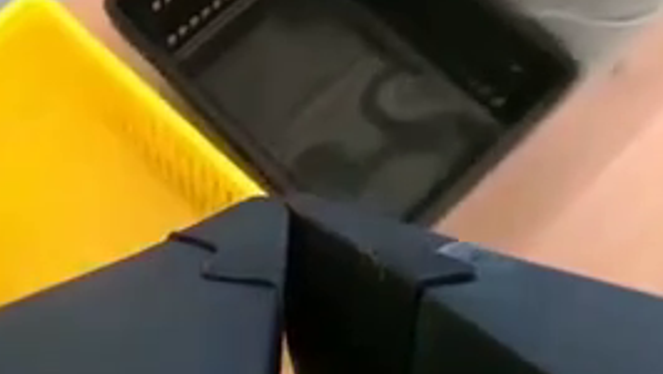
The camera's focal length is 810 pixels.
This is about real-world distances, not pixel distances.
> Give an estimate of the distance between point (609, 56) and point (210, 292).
A straight line from point (609, 56) to point (210, 292) would be 29.4cm long.
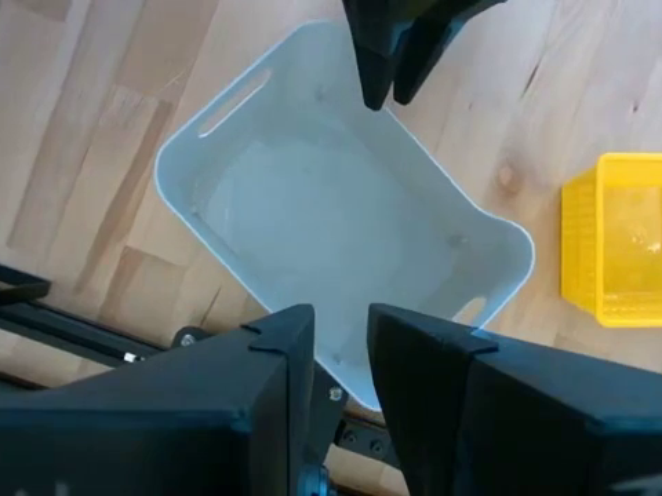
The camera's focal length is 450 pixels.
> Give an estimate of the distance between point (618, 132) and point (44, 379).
A straight line from point (618, 132) to point (44, 379) would be 48.0cm long.
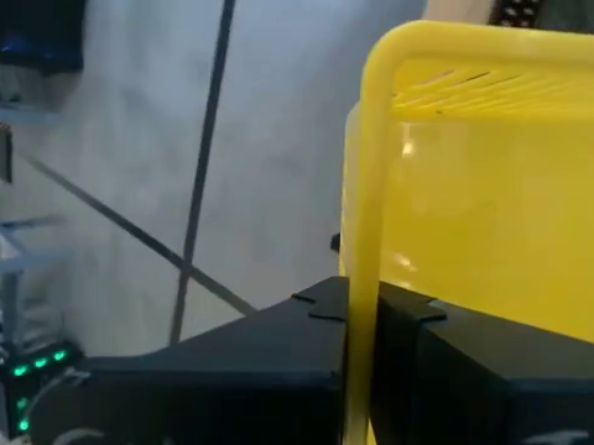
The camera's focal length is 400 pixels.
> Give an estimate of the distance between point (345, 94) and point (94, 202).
A straight line from point (345, 94) to point (94, 202) would be 181.9cm long.
